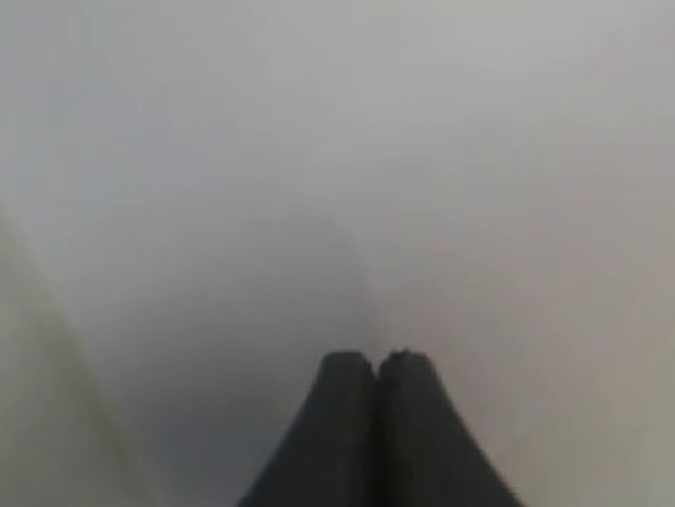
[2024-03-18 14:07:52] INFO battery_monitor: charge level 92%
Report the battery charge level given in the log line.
92%

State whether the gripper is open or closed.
closed

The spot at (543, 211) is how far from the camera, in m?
0.149

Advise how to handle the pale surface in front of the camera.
Approach slowly and touch it lightly

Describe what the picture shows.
Two dark gripper fingers held together point toward a blurry, pale grey surface with soft shadows and a beige-green area at the left edge.

